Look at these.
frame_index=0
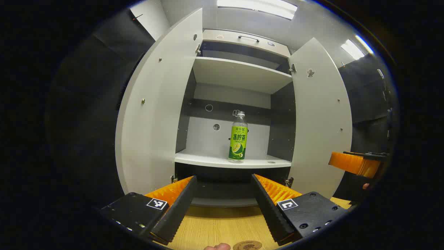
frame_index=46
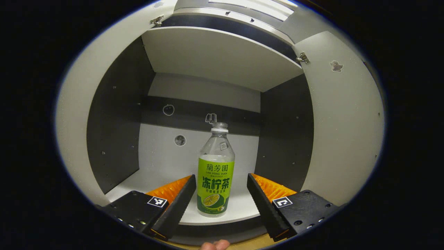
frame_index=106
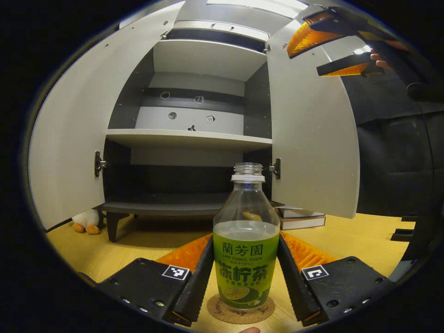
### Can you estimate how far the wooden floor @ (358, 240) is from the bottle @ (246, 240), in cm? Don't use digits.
Forty-seven centimetres

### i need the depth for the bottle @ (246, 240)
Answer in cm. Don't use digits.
Nine centimetres

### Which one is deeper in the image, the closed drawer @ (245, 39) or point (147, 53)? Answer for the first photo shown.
The closed drawer @ (245, 39)

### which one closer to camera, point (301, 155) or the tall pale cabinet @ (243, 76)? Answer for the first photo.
Point (301, 155)

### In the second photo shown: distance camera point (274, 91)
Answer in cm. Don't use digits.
Forty-one centimetres

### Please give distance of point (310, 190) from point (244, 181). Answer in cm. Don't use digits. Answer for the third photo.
Twenty-four centimetres

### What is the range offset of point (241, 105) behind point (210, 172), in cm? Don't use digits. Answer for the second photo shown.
Twenty-nine centimetres

